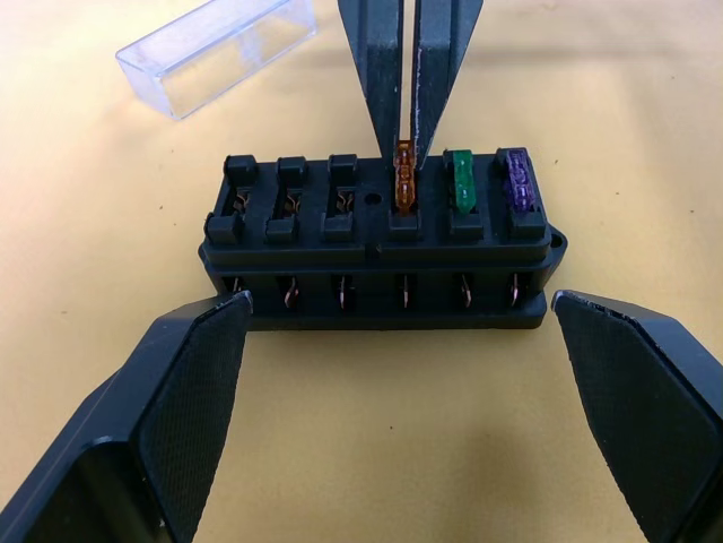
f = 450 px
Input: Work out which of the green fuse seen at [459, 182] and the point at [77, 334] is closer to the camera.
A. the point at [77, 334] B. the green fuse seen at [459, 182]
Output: B. the green fuse seen at [459, 182]
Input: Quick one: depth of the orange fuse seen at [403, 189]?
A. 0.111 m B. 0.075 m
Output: A. 0.111 m
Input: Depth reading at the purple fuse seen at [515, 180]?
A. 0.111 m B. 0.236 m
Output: A. 0.111 m
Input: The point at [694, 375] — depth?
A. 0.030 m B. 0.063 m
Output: B. 0.063 m
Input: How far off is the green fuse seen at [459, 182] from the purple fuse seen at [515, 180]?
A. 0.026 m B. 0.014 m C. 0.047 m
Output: B. 0.014 m
